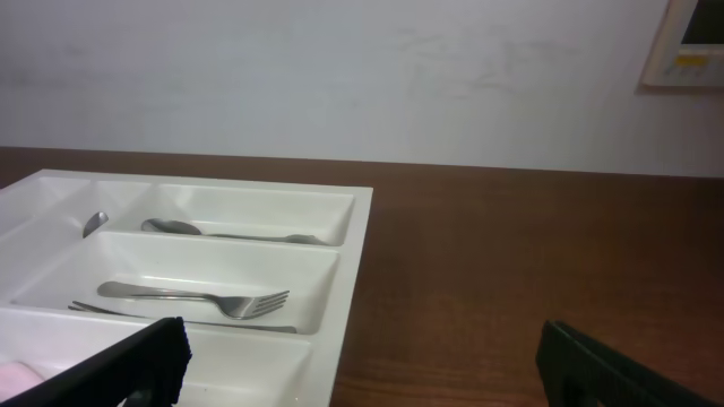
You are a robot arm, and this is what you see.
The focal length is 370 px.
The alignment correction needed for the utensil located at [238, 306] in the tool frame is 0.110 meters to the left and 0.151 meters down.
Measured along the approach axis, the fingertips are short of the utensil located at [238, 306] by 0.188 meters.
